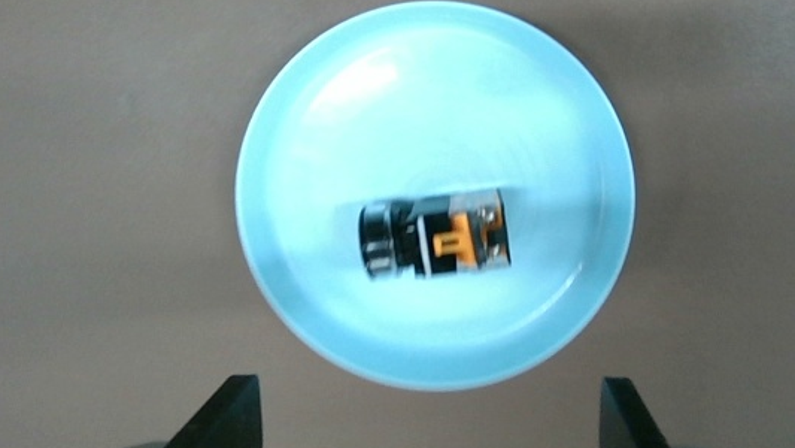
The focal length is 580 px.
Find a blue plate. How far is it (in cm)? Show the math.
Position in the image: (418, 100)
Edge pixels: (236, 195), (633, 195)
Span in pixels = 633 - 236 = 397 px
Real span: about 18.4 cm
Depth = focal length * real span / span in pixels = 580 * 18.4 / 397 = 26.9 cm
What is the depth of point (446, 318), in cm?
29.6
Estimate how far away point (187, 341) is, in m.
0.302
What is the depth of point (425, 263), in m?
0.256
